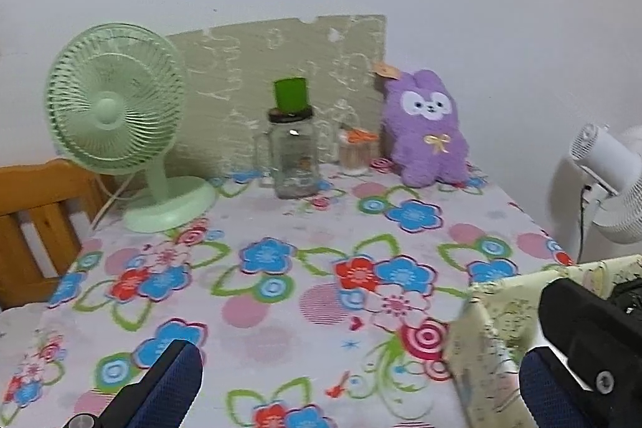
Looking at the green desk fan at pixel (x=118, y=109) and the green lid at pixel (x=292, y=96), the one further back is the green lid.
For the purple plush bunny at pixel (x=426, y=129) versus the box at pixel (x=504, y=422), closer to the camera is the box.
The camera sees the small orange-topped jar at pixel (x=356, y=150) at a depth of 26 inches.
